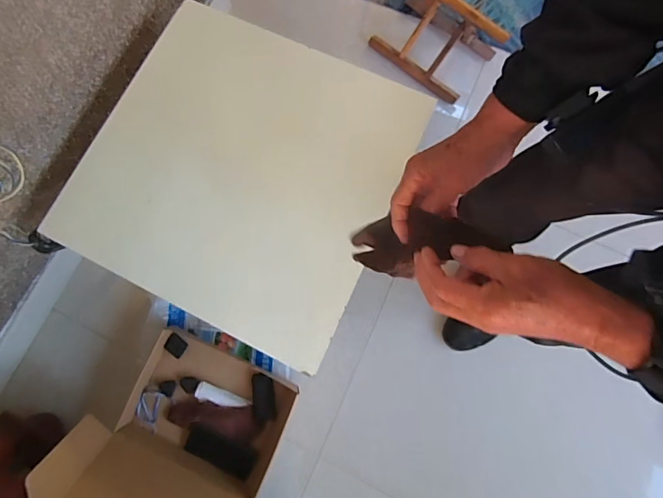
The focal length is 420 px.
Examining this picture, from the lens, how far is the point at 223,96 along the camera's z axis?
82.5 centimetres

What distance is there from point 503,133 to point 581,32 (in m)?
0.10

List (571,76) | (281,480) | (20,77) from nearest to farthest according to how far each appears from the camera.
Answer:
(571,76) < (20,77) < (281,480)

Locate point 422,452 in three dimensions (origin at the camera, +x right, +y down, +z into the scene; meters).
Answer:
(0.224, 0.520, 1.194)

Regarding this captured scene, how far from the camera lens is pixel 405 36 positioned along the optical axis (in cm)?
126.1

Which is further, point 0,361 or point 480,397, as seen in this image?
point 480,397

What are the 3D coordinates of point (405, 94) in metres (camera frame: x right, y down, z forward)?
(0.148, -0.323, 0.866)

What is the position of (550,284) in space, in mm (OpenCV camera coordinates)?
(172, 26, 368)

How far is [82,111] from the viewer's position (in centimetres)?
82.6

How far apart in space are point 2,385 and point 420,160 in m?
1.14

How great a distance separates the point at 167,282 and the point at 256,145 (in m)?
0.33

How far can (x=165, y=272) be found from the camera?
0.77 metres

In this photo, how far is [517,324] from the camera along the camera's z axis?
0.38 meters

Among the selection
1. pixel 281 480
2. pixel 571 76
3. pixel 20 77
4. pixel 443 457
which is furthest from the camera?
pixel 443 457

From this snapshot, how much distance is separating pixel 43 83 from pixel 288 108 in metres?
0.47

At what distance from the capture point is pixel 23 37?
604 mm

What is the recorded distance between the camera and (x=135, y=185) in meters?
0.76

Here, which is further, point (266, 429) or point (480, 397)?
point (480, 397)

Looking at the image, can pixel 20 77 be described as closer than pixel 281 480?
Yes

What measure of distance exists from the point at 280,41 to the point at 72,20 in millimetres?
410

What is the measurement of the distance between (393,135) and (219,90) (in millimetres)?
375

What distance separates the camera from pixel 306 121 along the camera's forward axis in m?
0.86

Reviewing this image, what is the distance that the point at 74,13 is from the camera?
26.71 inches
